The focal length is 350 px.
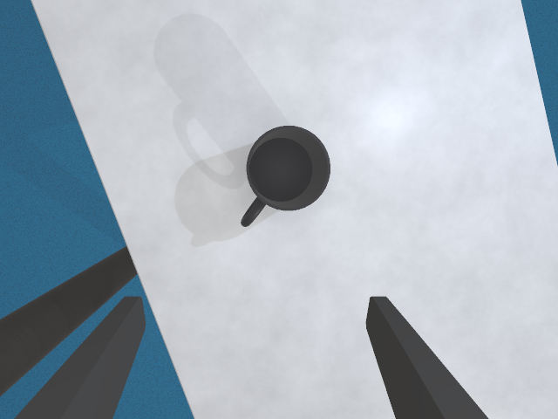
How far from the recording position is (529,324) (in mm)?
490

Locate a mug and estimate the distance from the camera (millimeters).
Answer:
[286, 170], 435 millimeters

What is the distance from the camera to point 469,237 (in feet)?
1.54

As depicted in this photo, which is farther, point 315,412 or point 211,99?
point 315,412

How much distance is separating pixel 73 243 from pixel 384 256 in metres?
1.15

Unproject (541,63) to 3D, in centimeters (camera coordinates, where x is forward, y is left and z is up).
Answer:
(129.8, -98.6, 54.8)

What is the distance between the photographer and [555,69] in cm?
130.5

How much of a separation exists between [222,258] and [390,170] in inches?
9.64

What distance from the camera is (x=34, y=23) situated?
1134mm

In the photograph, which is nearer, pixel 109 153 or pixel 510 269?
pixel 109 153

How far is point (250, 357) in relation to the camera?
45.9 cm

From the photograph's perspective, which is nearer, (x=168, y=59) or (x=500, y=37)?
(x=168, y=59)

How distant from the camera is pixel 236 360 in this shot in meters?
0.46

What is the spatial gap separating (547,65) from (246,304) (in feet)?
4.95

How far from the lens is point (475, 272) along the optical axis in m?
0.47

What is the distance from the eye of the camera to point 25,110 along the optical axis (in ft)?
3.80

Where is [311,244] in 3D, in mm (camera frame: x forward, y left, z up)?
(451, -43, -46)

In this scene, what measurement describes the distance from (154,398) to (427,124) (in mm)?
1348
